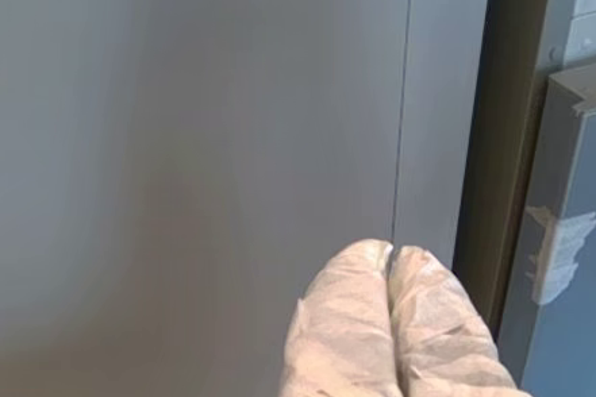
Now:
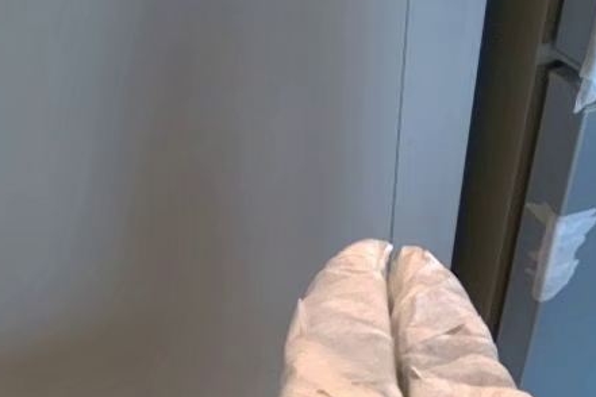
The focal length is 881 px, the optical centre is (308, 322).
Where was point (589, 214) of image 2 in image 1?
[589, 217]
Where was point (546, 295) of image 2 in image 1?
[546, 298]
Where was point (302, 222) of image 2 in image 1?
[303, 225]
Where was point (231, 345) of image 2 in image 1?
[233, 347]
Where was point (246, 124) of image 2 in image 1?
[248, 128]
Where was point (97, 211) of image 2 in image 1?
[100, 213]
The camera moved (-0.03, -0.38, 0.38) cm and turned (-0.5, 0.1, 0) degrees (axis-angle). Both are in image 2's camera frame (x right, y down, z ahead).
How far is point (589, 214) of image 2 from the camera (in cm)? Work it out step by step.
In image 1: (589, 217)
Lens distortion: small
With the camera's turn undone = (589, 217) rotated by (0.5, -0.1, 0) degrees = (588, 209)
Shift in y = 209 − 214 = -5 px, too small to triangulate
Estimated depth ≈ 71.4 cm
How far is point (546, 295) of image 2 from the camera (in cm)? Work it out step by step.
In image 1: (546, 298)
Lens distortion: small
With the camera's turn undone = (546, 298) rotated by (0.5, -0.1, 0) degrees = (544, 290)
Shift in y = 290 − 295 = -5 px, too small to triangulate
Estimated depth ≈ 76.2 cm
